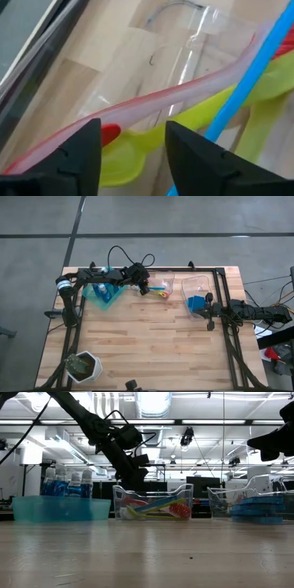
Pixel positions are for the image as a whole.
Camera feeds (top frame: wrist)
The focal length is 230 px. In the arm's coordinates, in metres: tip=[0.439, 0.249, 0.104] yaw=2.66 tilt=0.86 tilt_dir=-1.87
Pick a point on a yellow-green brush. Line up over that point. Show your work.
Yellow-green brush: pixel (286, 76)
Spot straight below the gripper: (151, 166)
Gap right in the image ≈ 0.088 m
Gap up in the image ≈ 0.037 m
Image right, in the arm's axes = (cos(yaw), sin(yaw)) = (cos(2.66), sin(2.66)) = (-0.886, 0.463)
Image up, in the arm's axes = (-sin(yaw), cos(yaw)) = (-0.463, -0.886)
Move = gap right * image right + gap up * image up = 0.088 * (-0.886, 0.463) + 0.037 * (-0.463, -0.886) = (-0.095, 0.008) m
New position = tip + move = (0.439, 0.249) + (-0.095, 0.008) = (0.344, 0.257) m
Distance to move = sqrt((-0.095)^2 + 0.008^2) = 0.095 m
Lined up before moving (within 0.02 m)? 0.095 >= 0.02, so no
